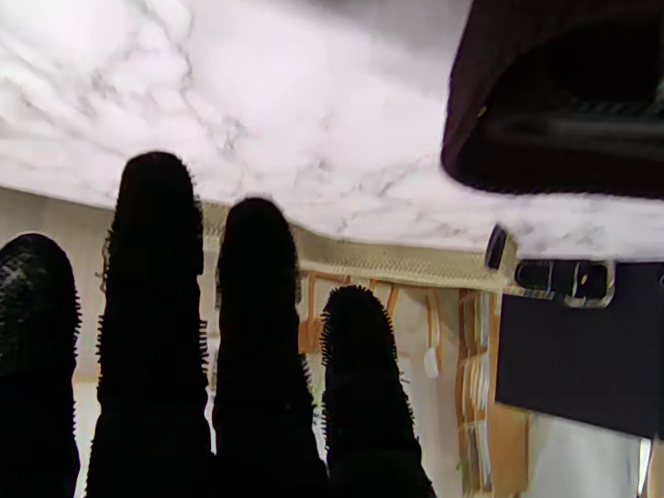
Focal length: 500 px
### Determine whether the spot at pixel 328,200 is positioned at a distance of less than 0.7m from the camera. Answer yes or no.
yes

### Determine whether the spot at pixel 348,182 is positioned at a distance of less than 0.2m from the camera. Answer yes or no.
no

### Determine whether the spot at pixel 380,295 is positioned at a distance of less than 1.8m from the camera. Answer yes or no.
yes

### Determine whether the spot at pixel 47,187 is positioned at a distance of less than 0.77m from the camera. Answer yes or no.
yes

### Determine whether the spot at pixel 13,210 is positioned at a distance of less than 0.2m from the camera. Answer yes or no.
no

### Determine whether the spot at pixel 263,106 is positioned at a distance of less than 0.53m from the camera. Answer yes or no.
yes

